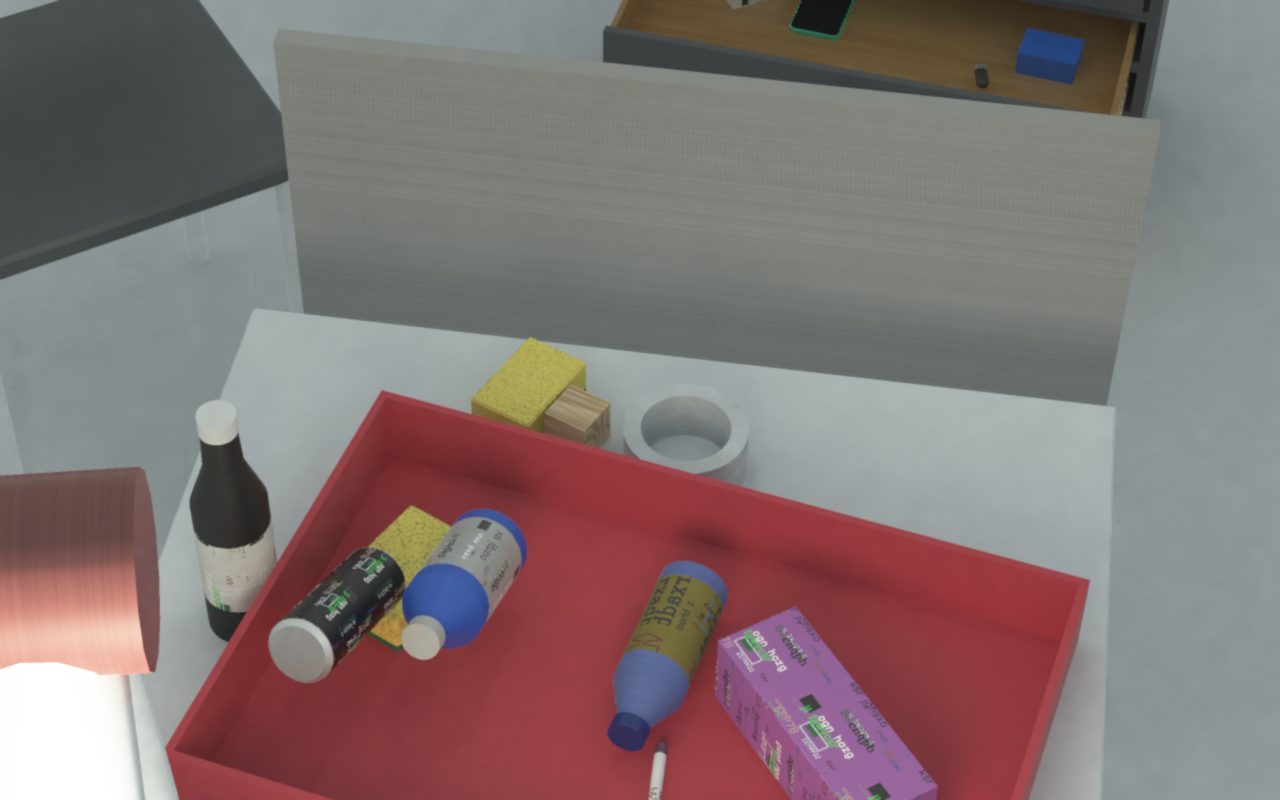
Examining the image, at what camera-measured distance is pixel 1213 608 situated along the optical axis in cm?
310.2

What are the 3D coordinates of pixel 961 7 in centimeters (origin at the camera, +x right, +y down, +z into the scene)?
(42.9, -52.4, 348.7)

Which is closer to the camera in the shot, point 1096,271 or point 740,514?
point 740,514

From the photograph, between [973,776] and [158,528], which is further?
[158,528]

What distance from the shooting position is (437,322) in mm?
2567

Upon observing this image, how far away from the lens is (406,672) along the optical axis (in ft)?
6.73

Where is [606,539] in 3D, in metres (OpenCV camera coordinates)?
(-0.028, 0.115, 2.150)

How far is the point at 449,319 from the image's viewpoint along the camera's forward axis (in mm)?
2561

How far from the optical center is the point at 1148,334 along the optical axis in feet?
11.26

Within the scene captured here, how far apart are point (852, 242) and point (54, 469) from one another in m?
1.26

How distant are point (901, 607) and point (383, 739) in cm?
42.9

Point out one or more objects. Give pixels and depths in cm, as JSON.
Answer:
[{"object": "can", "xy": [337, 615], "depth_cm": 193.7}]

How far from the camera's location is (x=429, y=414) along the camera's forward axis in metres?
2.16

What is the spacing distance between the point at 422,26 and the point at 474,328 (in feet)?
4.63

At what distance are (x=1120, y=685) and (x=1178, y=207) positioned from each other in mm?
860

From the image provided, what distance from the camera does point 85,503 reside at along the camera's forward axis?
1.19m

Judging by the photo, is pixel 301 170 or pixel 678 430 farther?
pixel 301 170

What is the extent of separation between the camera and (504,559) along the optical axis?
201.6 centimetres
